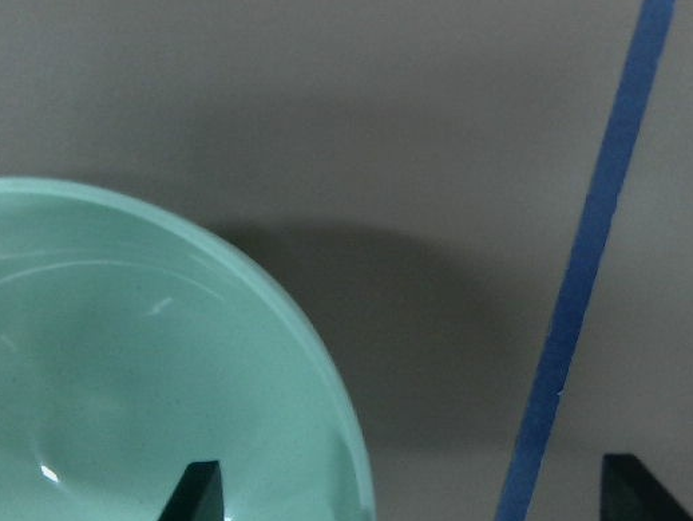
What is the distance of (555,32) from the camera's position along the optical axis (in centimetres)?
18.0

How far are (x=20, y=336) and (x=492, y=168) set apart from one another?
15.1 centimetres

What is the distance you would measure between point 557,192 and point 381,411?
9.0cm

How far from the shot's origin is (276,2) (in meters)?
0.184

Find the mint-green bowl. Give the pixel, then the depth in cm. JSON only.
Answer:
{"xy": [101, 379], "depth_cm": 19.7}

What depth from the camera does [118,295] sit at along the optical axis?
192 millimetres

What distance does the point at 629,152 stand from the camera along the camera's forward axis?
186mm

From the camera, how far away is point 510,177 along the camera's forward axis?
189mm

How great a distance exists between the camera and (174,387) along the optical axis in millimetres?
196

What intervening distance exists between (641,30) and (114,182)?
166mm

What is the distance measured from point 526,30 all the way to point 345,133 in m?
0.061

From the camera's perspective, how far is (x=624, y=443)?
0.203 meters

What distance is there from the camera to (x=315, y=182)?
0.636 feet

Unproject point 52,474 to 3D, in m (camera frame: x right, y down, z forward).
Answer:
(-0.092, 0.067, 0.201)

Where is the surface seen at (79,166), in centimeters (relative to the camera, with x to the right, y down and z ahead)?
(-8.4, -3.0, 19.9)
